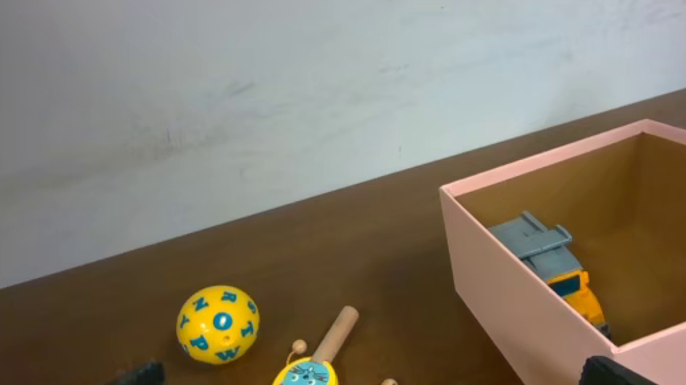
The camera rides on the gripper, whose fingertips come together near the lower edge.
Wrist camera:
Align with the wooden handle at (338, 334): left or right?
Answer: left
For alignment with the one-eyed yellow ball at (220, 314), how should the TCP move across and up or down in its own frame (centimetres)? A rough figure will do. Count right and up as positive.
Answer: -12, -13
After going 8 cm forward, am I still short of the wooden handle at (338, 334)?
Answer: Yes
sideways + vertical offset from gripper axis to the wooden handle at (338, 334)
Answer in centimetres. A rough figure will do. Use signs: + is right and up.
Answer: -3, -16
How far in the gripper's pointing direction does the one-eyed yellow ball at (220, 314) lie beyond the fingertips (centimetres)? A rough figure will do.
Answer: 20
